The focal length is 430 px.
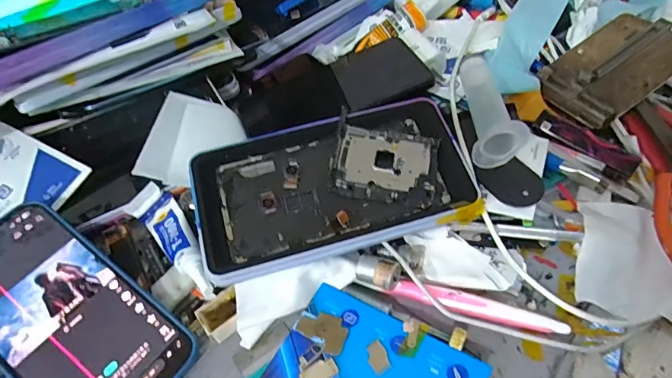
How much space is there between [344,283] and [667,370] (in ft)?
0.651

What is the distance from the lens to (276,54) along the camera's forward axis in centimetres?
42.4

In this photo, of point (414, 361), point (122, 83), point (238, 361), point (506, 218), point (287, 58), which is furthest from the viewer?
point (287, 58)

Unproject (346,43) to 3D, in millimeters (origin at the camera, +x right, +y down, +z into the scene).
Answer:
(11, -153, 451)

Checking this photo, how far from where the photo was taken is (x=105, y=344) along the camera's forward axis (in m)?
0.264

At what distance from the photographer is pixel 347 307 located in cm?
27.6

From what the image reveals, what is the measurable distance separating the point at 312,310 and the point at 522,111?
0.250 meters

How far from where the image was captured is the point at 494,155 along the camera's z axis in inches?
12.34

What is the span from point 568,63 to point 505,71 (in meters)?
0.064

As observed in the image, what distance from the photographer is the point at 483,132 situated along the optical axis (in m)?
0.317

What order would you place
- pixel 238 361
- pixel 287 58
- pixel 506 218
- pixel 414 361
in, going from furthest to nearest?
pixel 287 58 → pixel 506 218 → pixel 238 361 → pixel 414 361

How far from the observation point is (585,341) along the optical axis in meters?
0.257

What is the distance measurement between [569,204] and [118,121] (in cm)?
37.2

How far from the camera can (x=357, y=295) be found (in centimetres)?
28.3

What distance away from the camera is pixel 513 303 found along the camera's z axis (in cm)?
27.8

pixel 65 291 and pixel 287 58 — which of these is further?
pixel 287 58

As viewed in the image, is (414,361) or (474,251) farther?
(474,251)

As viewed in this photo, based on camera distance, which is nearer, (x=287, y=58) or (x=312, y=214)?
(x=312, y=214)

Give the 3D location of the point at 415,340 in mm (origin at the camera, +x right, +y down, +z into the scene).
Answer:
(47, 90, 256)

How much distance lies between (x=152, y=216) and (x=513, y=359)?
10.53 inches

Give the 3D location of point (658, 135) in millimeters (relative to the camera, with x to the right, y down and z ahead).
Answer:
(253, -42, 337)

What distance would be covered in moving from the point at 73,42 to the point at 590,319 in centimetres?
39.9

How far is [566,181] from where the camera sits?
331mm
